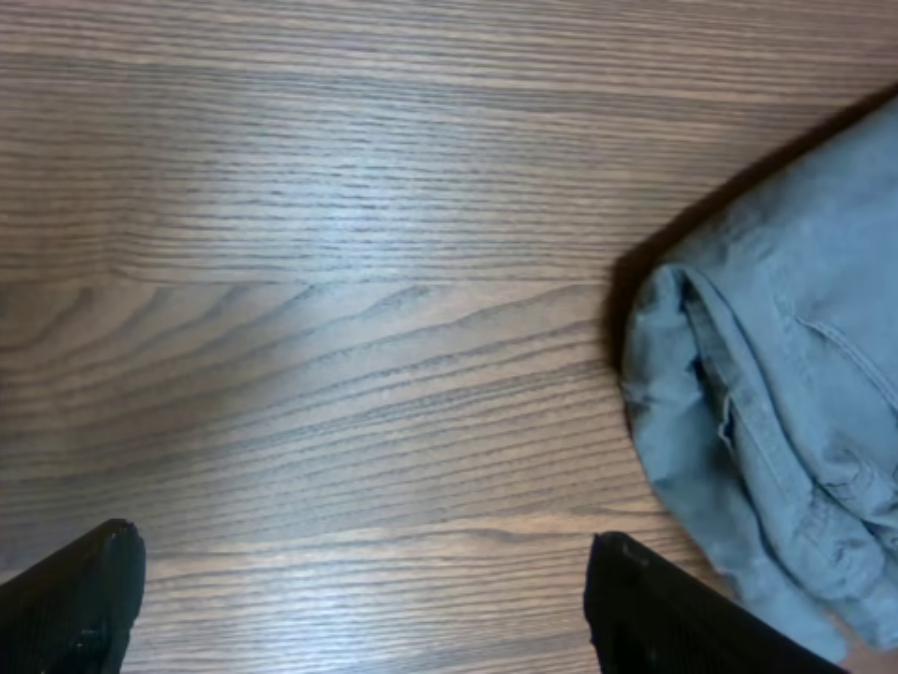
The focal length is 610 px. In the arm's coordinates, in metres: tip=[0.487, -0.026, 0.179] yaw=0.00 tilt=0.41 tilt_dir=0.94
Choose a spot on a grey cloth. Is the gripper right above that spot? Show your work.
Grey cloth: at (792, 375)
Where the gripper would land: (265, 360)
Offset right in the picture ≈ 0.244 m
Offset up in the picture ≈ -0.007 m
Picture right, in the arm's axes = (cos(yaw), sin(yaw)) = (cos(0.00), sin(0.00)) = (1.000, 0.000)
Picture up, in the arm's axes = (-sin(yaw), cos(yaw)) = (0.000, 1.000)
Move = offset right × picture right + offset up × picture up = 0.244 × (1.000, 0.000) + (-0.007) × (0.000, 1.000) = (0.244, -0.007) m
Target = tip + move = (0.487, -0.026) + (0.244, -0.007) = (0.731, -0.033) m
Length of the move = √(0.244² + (-0.007)²) = 0.244 m
Lined up (within 0.02 m)? 0.244 ≥ 0.02, so no
